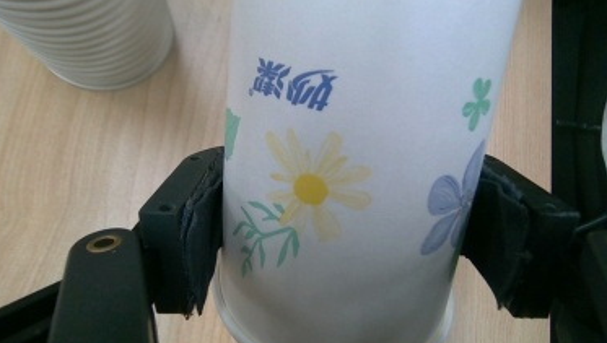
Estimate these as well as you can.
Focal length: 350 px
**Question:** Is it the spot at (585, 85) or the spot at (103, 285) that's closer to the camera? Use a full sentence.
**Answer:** Between the spot at (585, 85) and the spot at (103, 285), the one that comes first in depth is the spot at (103, 285).

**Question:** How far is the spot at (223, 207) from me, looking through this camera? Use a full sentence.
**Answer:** The photo places the spot at (223, 207) at a depth of 8.7 centimeters.

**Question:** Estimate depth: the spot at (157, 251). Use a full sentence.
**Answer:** Seen from the camera, the spot at (157, 251) lies at a depth of 7.1 centimeters.

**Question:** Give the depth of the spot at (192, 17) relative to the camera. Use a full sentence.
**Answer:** The spot at (192, 17) has a depth from the camera of 20.5 centimeters.

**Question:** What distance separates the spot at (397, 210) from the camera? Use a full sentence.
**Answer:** The range from the camera to the spot at (397, 210) is 6.9 centimeters.

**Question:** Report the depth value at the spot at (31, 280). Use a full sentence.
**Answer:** The spot at (31, 280) appears at a camera distance of 16.7 centimeters.

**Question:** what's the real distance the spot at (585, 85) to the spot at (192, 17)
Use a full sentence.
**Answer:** A straight line from the spot at (585, 85) to the spot at (192, 17) would be 28.3 centimeters long.

